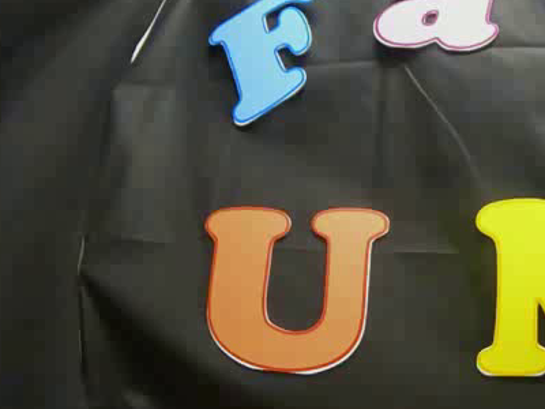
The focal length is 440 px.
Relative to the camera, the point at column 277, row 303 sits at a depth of 59.8 centimeters.
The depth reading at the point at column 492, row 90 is 53.1 centimeters.
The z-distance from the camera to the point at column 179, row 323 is 65.0 centimeters.
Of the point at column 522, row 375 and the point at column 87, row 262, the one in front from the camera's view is the point at column 522, row 375.
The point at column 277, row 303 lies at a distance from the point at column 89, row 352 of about 36.3 centimeters.
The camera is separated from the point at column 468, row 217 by 50.4 centimeters.
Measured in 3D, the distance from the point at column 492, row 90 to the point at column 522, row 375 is 44.0 centimeters.
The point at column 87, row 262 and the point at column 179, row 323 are 22.1 centimeters apart.
